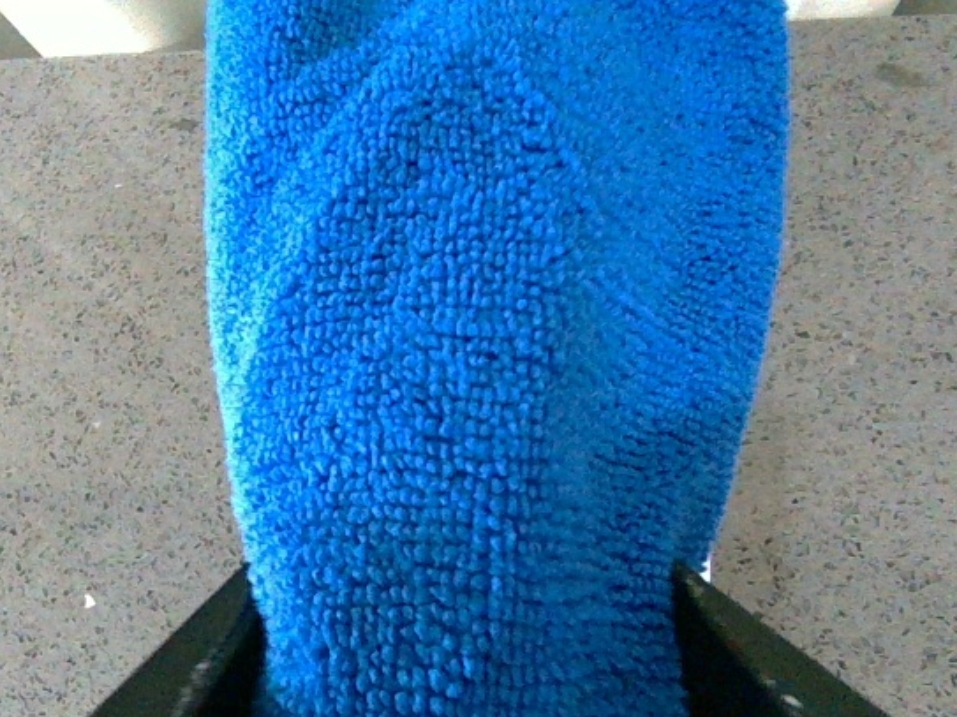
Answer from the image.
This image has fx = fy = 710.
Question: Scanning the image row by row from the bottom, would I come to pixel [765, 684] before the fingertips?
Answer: Yes.

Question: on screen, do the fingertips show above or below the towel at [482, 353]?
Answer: In the 2D image, the fingertips are below the towel at [482, 353].

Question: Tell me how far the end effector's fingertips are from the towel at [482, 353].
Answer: Close to 40 mm.

